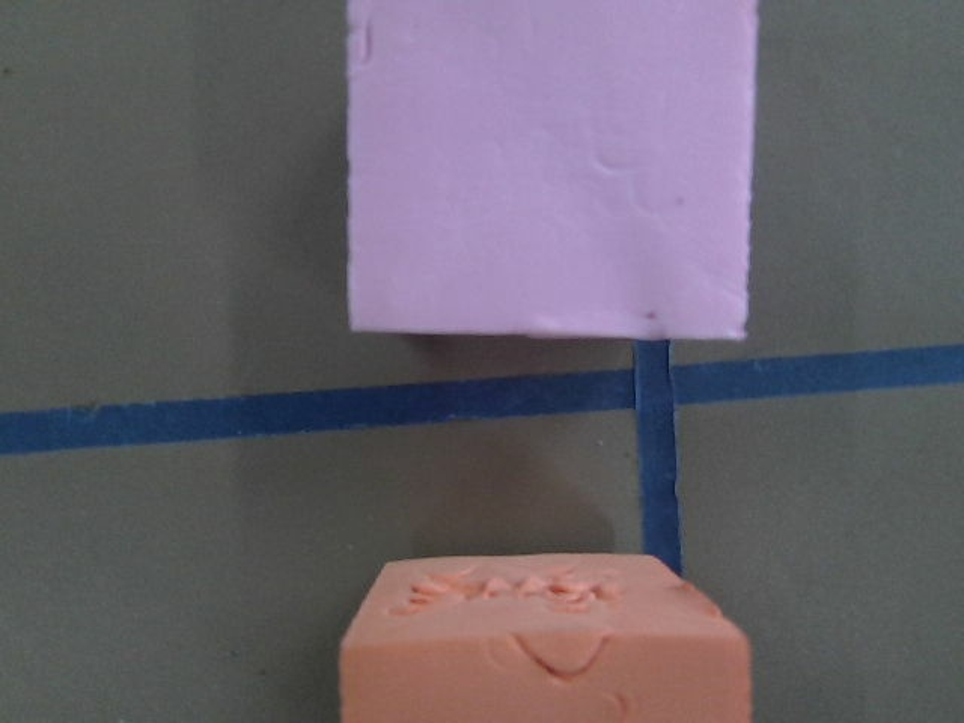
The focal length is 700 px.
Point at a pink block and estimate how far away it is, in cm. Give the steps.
Location: (552, 164)
Edges: (351, 168), (750, 168)
Apparent size = 750 − 351 = 399 px
True size ≈ 6.1 cm
Depth = focal length × true size ÷ apparent size = 700 × 6.1 ÷ 399 = 10.7 cm
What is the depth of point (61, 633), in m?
0.164
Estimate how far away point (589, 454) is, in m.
0.170
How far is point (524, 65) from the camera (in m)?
0.105
